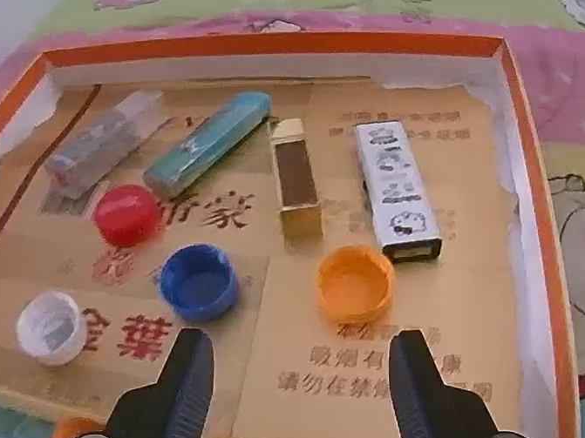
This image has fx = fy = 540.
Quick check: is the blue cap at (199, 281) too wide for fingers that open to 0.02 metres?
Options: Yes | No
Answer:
Yes
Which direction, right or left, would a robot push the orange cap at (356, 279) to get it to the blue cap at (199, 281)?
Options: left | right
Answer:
left
